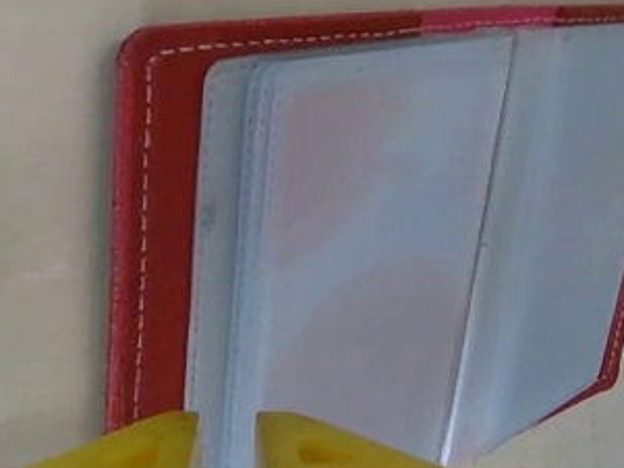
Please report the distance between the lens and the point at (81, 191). About 4.1 in.
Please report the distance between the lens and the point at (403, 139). About 5.1 in.
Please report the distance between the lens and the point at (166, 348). About 4.6 in.
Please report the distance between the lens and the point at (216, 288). About 4.6 in.
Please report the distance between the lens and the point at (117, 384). About 4.5 in.
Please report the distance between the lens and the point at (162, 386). About 4.6 in.
